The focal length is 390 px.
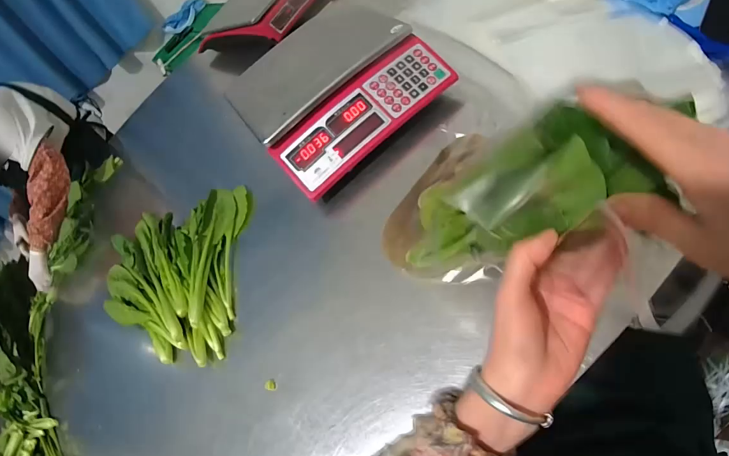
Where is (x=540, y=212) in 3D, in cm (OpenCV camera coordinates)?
(11.1, -1.1, 23.1)

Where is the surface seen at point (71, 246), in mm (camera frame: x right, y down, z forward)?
(-805, 33, 841)

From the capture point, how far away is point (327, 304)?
1.709 ft

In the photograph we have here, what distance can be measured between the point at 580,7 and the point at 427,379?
2.256 ft

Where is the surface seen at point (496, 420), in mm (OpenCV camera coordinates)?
(82, 124, 220)

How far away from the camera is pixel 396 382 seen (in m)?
0.441

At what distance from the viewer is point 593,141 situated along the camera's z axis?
0.210 metres

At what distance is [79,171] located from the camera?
1.008 metres

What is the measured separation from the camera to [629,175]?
0.206m

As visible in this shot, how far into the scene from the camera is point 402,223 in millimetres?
523

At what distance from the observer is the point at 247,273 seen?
1.963 ft

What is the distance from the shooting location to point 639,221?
0.148 meters

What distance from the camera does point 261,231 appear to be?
633mm

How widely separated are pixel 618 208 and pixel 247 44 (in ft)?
3.479
